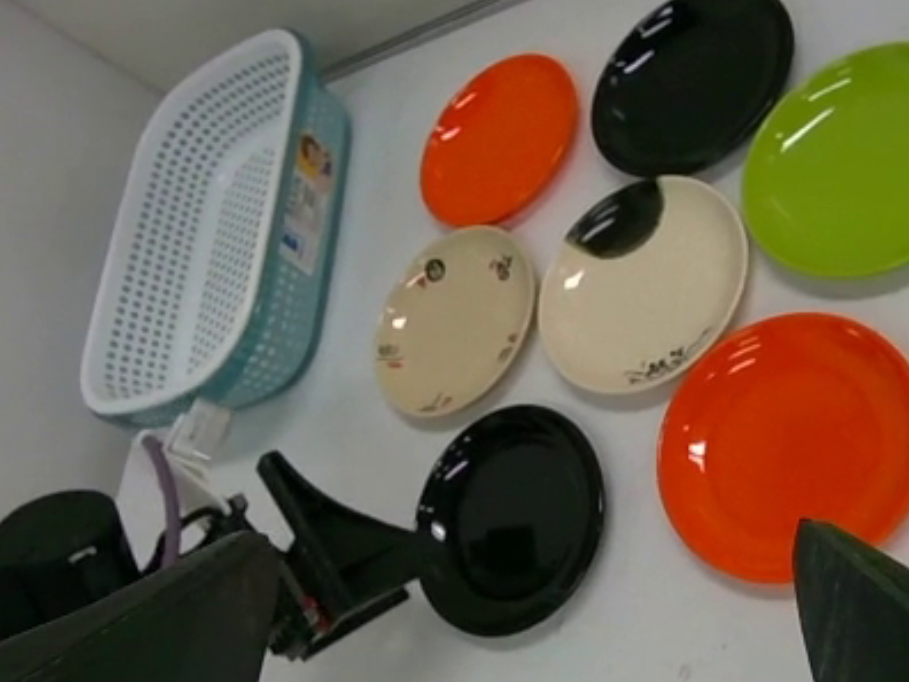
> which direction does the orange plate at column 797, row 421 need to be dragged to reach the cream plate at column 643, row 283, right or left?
left
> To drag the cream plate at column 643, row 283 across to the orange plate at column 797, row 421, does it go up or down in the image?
down
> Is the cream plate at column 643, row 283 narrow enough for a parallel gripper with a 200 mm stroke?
yep
